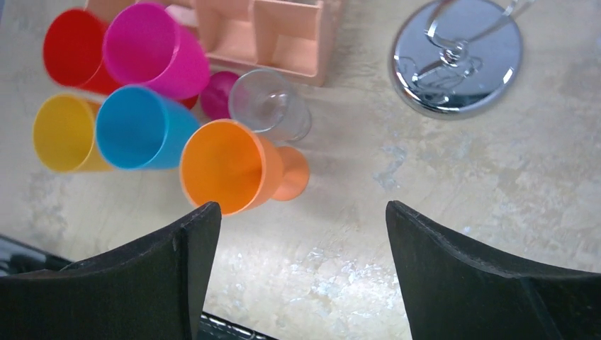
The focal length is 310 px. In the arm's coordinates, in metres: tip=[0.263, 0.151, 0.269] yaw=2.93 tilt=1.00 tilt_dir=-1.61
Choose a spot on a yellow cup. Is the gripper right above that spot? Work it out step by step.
Yellow cup: pixel (65, 146)
Where the gripper would land: (357, 201)
Offset right in the image ≈ -0.312 m
Offset up in the image ≈ 0.063 m
Image right, in the arm's axes = (cos(yaw), sin(yaw)) = (cos(2.93), sin(2.93)) = (-0.978, 0.210)
Image up, in the arm's axes = (-sin(yaw), cos(yaw)) = (-0.210, -0.978)
Move = offset right · image right + offset up · image up = -0.312 · (-0.978, 0.210) + 0.063 · (-0.210, -0.978) = (0.292, -0.127) m
New position = tip + move = (0.263, 0.151) + (0.292, -0.127) = (0.555, 0.024) m
Length of the move = √(0.292² + (-0.127)²) = 0.318 m
Lined up (within 0.02 m)? 0.318 ≥ 0.02, so no
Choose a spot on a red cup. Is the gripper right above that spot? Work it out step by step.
Red cup: pixel (74, 63)
Where the gripper would land: (357, 201)
Offset right in the image ≈ -0.296 m
Offset up in the image ≈ 0.156 m
Image right, in the arm's axes = (cos(yaw), sin(yaw)) = (cos(2.93), sin(2.93)) = (-0.978, 0.210)
Image up, in the arm's axes = (-sin(yaw), cos(yaw)) = (-0.210, -0.978)
Move = offset right · image right + offset up · image up = -0.296 · (-0.978, 0.210) + 0.156 · (-0.210, -0.978) = (0.257, -0.215) m
New position = tip + move = (0.263, 0.151) + (0.257, -0.215) = (0.520, -0.064) m
Length of the move = √(0.257² + (-0.215)²) = 0.335 m
Lined up (within 0.02 m)? 0.335 ≥ 0.02, so no
